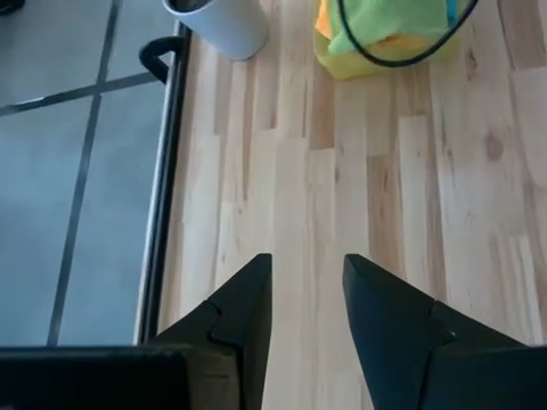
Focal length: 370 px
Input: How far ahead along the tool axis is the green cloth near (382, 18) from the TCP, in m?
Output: 0.416 m
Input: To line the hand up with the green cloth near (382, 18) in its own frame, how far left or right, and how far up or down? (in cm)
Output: Right by 11.7 cm, up by 12.2 cm
